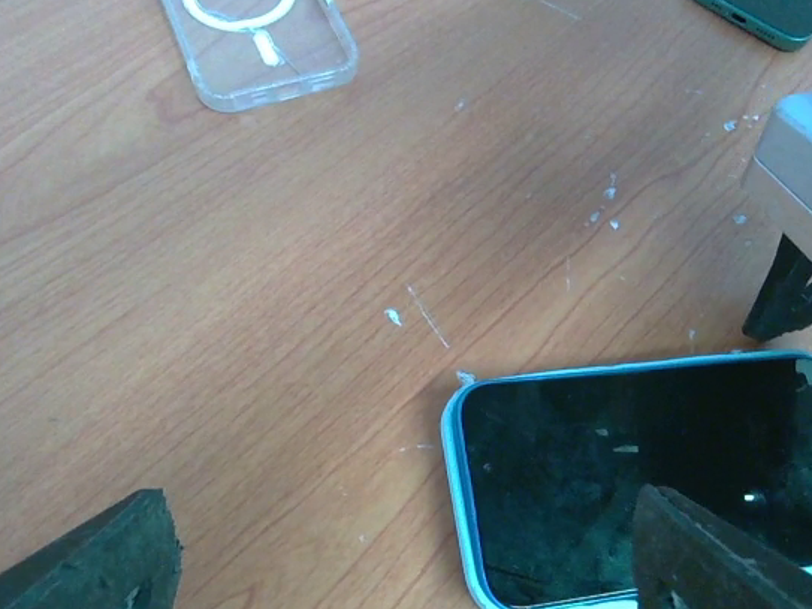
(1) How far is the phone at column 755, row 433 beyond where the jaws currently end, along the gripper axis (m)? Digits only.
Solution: 0.097
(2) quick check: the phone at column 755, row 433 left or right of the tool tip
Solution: right
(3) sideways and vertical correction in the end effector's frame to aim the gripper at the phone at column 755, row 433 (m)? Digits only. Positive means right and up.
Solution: [0.124, -0.052]
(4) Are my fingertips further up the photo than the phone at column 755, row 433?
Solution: no
